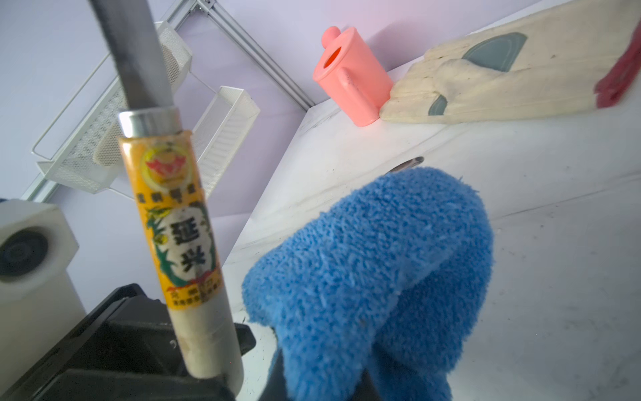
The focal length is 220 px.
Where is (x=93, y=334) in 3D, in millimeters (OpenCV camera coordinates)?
(-120, 70, 121)

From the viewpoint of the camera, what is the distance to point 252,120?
54.6 cm

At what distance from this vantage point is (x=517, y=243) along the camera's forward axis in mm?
171

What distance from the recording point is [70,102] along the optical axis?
0.46 m

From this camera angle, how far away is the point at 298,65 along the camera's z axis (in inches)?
24.79

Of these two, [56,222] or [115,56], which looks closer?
[115,56]

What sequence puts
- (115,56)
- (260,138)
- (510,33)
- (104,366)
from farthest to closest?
(260,138) > (510,33) > (104,366) > (115,56)

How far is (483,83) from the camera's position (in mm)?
242

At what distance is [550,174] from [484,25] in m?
0.28

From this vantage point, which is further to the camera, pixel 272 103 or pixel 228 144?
pixel 272 103

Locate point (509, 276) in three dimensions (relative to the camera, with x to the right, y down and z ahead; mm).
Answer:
(143, 55, 165)

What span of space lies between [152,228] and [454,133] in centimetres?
29.5

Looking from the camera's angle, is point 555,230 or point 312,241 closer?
point 312,241

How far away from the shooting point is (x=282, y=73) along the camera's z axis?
682 mm

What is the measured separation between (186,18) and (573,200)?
2.526 feet

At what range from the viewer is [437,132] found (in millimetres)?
280

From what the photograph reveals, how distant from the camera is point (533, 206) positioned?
0.17m

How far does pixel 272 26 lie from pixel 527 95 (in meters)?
0.55

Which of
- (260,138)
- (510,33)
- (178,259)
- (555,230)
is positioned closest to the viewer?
(178,259)

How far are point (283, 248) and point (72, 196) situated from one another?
664 mm

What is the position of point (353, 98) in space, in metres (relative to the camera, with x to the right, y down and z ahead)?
(0.057, -0.141, 0.348)

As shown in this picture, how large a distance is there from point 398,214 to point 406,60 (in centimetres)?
48.2

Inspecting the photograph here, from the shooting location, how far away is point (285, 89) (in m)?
0.70
